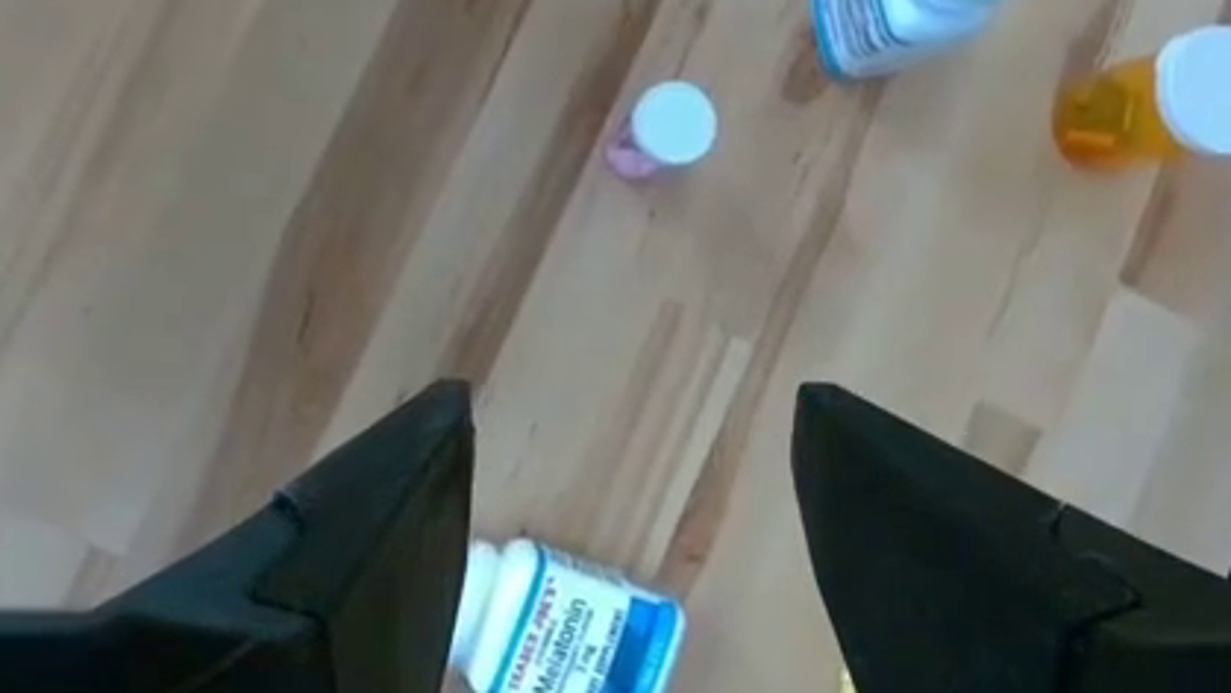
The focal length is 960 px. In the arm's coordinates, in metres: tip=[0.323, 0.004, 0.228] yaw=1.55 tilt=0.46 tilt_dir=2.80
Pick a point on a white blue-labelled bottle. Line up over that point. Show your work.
White blue-labelled bottle: at (565, 635)
Where the gripper would land: (492, 371)
Error right in the picture ≈ 0.021 m
Error up in the picture ≈ -0.086 m
Picture right, in the arm's axes = (cos(yaw), sin(yaw)) = (cos(1.55), sin(1.55)) = (0.021, 1.000)
Picture up, in the arm's axes = (-sin(yaw), cos(yaw)) = (-1.000, 0.021)
Move = error right × picture right + error up × picture up = 0.021 × (0.021, 1.000) + (-0.086) × (-1.000, 0.021) = (0.086, 0.019) m
New position = tip + move = (0.323, 0.004) + (0.086, 0.019) = (0.409, 0.023) m
Distance to move = √(0.086² + 0.019²) = 0.088 m
Lined up before moving (within 0.02 m)? 0.088 ≥ 0.02, so no
